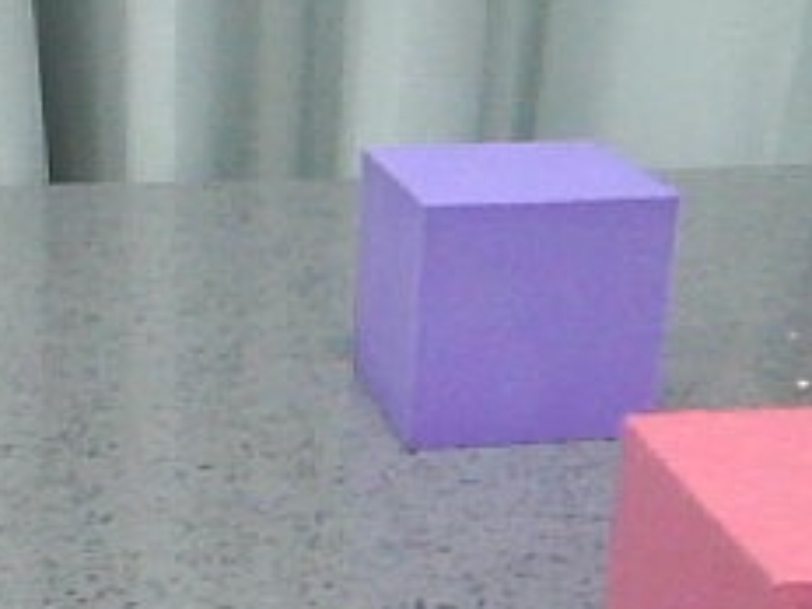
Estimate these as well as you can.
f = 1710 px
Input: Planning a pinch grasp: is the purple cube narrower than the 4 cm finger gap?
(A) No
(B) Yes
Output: A
